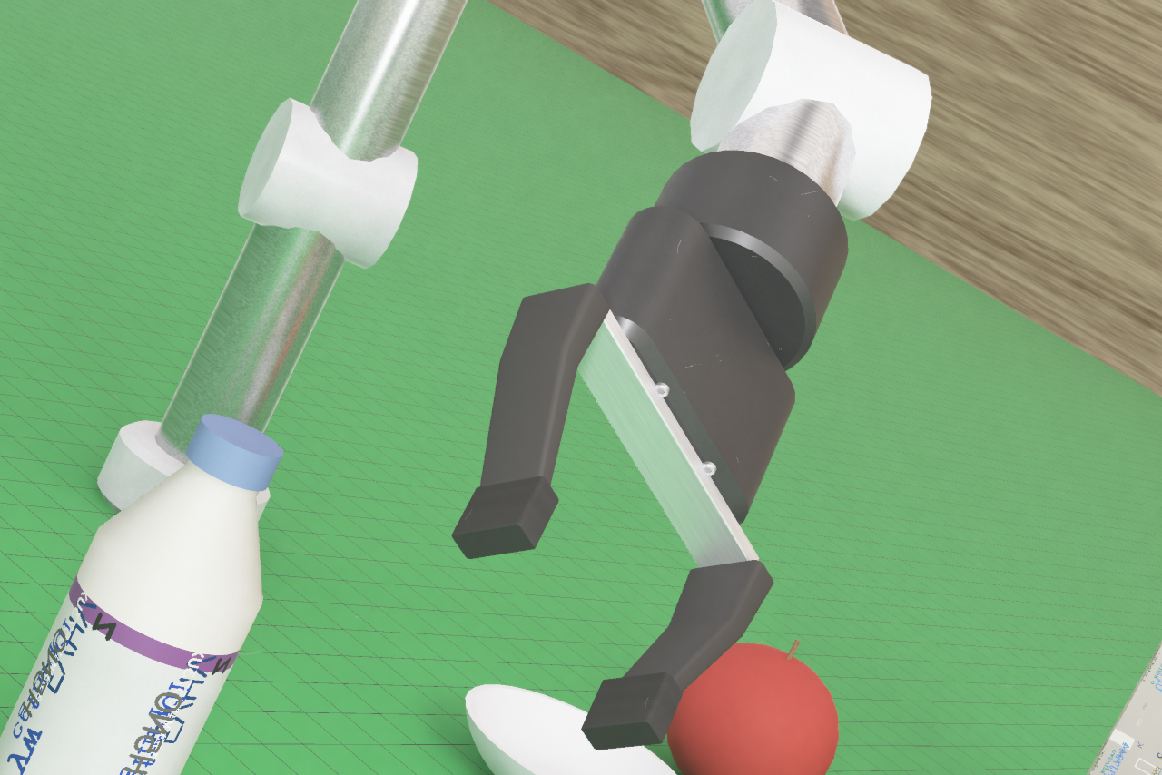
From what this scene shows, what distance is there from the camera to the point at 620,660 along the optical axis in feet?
4.900

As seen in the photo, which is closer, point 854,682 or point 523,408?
point 523,408

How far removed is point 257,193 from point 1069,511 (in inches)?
56.98

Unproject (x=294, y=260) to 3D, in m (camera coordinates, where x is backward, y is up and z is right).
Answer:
(-1.312, 0.060, -0.136)

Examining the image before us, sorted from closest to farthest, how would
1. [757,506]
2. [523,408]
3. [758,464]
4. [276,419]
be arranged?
[523,408]
[758,464]
[276,419]
[757,506]

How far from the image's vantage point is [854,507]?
2.153 meters

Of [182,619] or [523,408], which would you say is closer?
[523,408]

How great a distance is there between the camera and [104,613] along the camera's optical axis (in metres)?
0.917

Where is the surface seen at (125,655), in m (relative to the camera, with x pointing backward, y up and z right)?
(-0.916, -0.089, -0.151)

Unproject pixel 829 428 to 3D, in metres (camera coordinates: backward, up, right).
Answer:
(-2.415, -0.036, 0.216)

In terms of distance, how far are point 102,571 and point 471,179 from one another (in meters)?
1.872

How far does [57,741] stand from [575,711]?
0.411 metres

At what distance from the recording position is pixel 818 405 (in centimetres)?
249.8

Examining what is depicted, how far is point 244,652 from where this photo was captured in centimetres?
124.0

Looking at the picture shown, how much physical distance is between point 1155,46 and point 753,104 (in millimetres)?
2998

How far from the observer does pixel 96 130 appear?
2.145 meters

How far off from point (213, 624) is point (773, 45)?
28.1 cm

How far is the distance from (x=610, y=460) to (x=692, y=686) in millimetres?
592

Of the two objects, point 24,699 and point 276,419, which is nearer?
point 24,699

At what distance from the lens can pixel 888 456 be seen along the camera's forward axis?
7.945 ft

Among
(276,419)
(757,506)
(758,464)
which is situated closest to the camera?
(758,464)

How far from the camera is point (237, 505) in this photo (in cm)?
92.5

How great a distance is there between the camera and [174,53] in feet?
8.682
